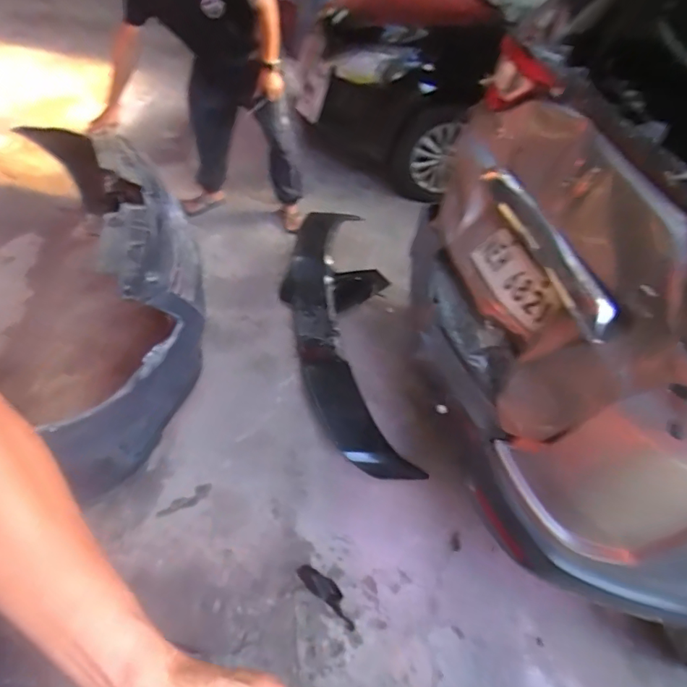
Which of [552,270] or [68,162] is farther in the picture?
[68,162]

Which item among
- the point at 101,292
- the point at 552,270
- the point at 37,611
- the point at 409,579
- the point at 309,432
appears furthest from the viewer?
the point at 101,292

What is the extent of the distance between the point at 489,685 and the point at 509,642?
0.393ft

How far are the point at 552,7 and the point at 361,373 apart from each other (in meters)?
1.267

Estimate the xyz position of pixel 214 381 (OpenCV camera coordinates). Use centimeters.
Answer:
(-44.3, 13.0, 166.0)

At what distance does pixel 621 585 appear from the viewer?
2.971ft

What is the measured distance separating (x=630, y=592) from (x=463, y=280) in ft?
2.958

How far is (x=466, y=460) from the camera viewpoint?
114.2 centimetres

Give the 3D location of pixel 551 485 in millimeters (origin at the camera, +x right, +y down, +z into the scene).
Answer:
(424, 290, 986)

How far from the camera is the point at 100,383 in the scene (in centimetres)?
168.9

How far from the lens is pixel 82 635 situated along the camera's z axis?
0.308 metres

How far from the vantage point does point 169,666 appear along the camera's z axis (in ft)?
1.032

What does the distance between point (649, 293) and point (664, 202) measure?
0.174m

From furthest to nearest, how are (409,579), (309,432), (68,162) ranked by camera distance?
(68,162) > (309,432) > (409,579)

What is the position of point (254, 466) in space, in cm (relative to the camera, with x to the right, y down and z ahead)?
(-27.0, 37.4, 147.7)

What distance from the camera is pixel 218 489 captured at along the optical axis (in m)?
1.412

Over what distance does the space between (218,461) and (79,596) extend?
3.916 ft

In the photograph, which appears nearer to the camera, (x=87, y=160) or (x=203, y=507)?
(x=203, y=507)

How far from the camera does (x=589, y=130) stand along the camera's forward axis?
1206 millimetres

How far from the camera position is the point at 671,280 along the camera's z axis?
0.844m

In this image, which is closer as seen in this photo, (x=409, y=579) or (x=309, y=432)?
(x=409, y=579)

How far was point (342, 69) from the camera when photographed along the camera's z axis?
7.837ft

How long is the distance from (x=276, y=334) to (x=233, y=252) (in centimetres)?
51.4
